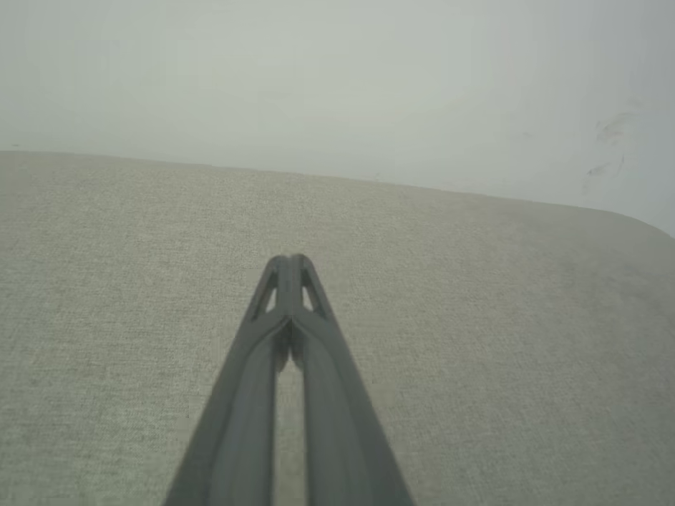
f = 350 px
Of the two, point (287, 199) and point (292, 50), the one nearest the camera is point (287, 199).
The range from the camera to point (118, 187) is 34.7 centimetres.
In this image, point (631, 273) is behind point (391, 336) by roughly 15.6 centimetres.
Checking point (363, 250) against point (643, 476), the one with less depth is point (643, 476).
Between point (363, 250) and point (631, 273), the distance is 31.0 centimetres.
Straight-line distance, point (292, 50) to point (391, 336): 47.7 centimetres.
